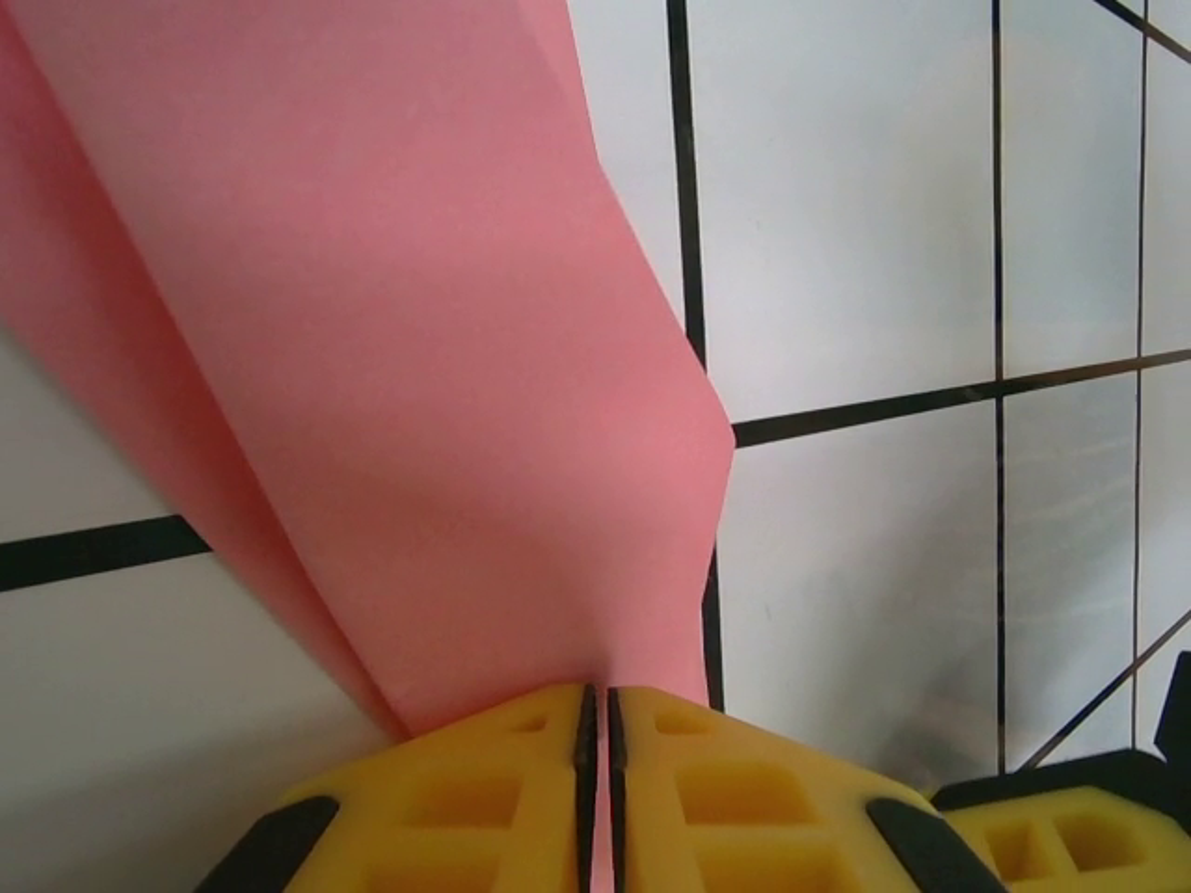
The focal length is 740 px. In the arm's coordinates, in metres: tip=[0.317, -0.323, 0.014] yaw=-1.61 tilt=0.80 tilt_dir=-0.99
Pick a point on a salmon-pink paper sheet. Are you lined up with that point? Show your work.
Salmon-pink paper sheet: at (321, 250)
Where the gripper would land if lowered straight down: (579, 708)
Offset right in the picture: about -0.034 m
Offset up in the picture: about 0.055 m
Picture right, in the arm's axes = (cos(yaw), sin(yaw)) = (cos(-1.61), sin(-1.61)) = (-0.039, -0.999)
Picture up, in the arm's axes = (-sin(yaw), cos(yaw)) = (0.999, -0.039)
Move = offset right * picture right + offset up * picture up = -0.034 * (-0.039, -0.999) + 0.055 * (0.999, -0.039) = (0.056, 0.032) m
Goal = tip + move = (0.317, -0.323) + (0.056, 0.032) = (0.373, -0.291) m
Distance to move = sqrt(0.056^2 + 0.032^2) = 0.064 m
Lined up (within 0.02 m)? 0.064 >= 0.02, so no
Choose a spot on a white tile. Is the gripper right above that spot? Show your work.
White tile: at (1069, 54)
Where the gripper would land if lowered straight down: (579, 708)
Offset right in the picture: about 0.154 m
Offset up in the picture: about 0.132 m
Picture right, in the arm's axes = (cos(yaw), sin(yaw)) = (cos(-1.61), sin(-1.61)) = (-0.039, -0.999)
Picture up, in the arm's axes = (-sin(yaw), cos(yaw)) = (0.999, -0.039)
Move = offset right * picture right + offset up * picture up = 0.154 * (-0.039, -0.999) + 0.132 * (0.999, -0.039) = (0.126, -0.159) m
Goal = tip + move = (0.317, -0.323) + (0.126, -0.159) = (0.443, -0.482) m
Distance to move = sqrt(0.126^2 + (-0.159)^2) = 0.203 m
Lined up (within 0.02 m)? 0.203 >= 0.02, so no
